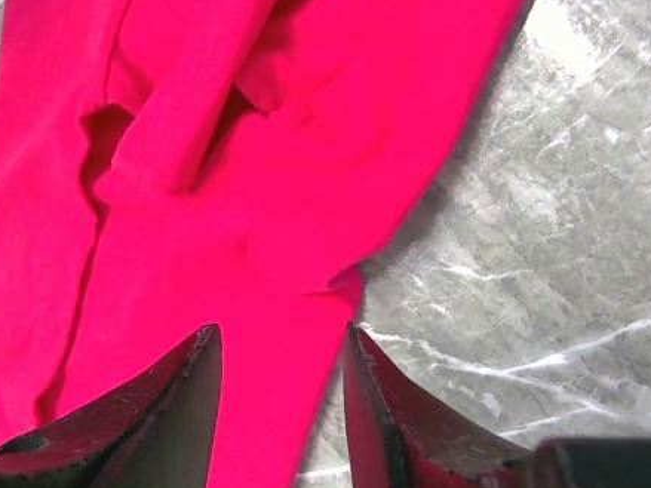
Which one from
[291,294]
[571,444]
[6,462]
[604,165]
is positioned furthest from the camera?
[291,294]

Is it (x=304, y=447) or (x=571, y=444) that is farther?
(x=304, y=447)

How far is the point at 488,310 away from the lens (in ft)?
0.683

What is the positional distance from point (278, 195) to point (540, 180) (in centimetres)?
9.2

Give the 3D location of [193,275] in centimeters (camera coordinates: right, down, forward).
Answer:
(-5.9, 1.4, 26.0)

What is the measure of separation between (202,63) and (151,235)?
0.305 feet

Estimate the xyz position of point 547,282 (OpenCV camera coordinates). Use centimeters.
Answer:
(7.4, 1.3, 19.7)

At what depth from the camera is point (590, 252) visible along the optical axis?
0.622 feet

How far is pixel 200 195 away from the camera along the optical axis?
0.242 metres

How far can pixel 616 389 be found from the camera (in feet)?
0.627

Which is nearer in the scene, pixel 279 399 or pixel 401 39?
pixel 401 39

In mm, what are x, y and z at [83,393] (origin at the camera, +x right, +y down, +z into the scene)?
(-140, 87, 328)

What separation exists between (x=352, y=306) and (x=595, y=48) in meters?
0.120

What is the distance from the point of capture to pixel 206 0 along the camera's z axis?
0.719 feet

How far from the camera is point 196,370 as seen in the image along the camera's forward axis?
114mm

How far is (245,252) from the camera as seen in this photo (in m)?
0.240

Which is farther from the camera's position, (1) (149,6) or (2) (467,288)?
(1) (149,6)

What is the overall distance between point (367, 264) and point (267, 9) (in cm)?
10.1

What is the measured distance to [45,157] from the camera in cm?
29.4

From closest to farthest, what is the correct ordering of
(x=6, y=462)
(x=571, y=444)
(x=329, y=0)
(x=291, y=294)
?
(x=571, y=444), (x=6, y=462), (x=329, y=0), (x=291, y=294)

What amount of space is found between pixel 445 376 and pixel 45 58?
0.248 m

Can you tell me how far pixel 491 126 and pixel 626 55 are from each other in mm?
43

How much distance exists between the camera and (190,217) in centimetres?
24.7
